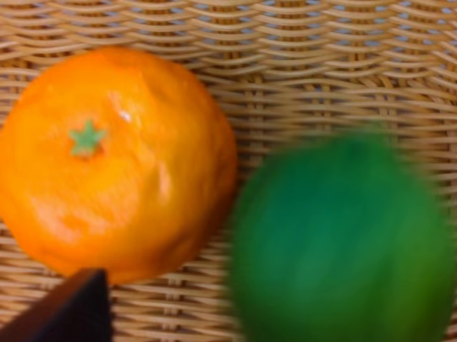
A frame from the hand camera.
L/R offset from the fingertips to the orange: 49 mm left
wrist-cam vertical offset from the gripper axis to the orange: 4 mm up
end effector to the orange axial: 31 mm
